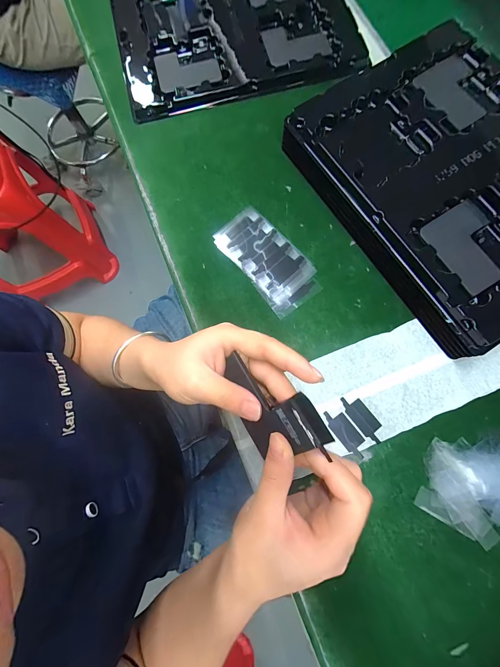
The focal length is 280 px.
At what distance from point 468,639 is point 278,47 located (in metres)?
0.622

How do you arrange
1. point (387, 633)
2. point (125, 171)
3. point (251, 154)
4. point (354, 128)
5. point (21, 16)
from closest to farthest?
point (387, 633)
point (354, 128)
point (251, 154)
point (21, 16)
point (125, 171)

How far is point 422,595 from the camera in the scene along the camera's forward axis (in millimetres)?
228

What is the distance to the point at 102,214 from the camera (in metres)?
1.282

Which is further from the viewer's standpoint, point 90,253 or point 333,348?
point 90,253

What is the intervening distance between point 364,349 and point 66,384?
27.5cm

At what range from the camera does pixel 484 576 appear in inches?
8.98

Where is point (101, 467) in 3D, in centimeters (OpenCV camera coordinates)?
(-13.5, 12.2, 25.1)

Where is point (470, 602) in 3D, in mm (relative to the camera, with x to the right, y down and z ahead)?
(180, 220, 225)

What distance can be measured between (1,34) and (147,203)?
86.0 cm

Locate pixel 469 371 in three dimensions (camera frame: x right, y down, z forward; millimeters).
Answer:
(210, 37, 263)

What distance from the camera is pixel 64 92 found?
88.2 centimetres

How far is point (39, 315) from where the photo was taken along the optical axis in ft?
0.854

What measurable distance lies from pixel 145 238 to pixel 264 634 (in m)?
1.761

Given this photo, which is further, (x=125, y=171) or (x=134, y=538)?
(x=125, y=171)

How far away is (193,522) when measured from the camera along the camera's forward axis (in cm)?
42.4

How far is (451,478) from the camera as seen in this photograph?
0.802 ft

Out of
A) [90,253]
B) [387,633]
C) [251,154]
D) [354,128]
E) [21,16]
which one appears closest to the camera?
[387,633]

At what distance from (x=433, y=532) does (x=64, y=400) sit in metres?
0.334

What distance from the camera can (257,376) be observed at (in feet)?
0.627

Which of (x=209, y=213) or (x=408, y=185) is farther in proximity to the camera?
(x=209, y=213)

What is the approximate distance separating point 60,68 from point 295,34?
0.837m

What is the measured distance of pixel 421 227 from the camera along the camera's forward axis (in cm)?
25.3
